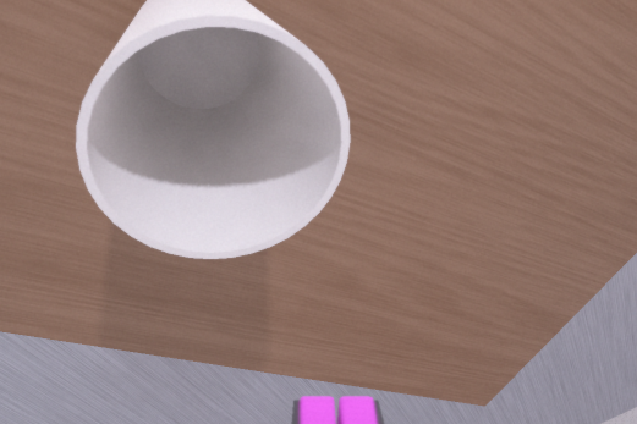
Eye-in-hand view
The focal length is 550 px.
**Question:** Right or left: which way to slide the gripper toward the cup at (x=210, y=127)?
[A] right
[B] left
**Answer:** [B]

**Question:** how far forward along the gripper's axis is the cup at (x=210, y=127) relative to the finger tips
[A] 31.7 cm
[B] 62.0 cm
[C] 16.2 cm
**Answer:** [C]

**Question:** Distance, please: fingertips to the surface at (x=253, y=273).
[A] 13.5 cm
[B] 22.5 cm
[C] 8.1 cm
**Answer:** [B]

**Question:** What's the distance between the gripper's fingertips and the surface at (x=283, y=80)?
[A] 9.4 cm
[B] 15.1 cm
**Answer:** [B]

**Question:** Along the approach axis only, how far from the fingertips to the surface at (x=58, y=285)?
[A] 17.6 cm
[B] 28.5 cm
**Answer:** [A]

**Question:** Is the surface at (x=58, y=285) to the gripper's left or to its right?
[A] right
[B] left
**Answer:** [B]

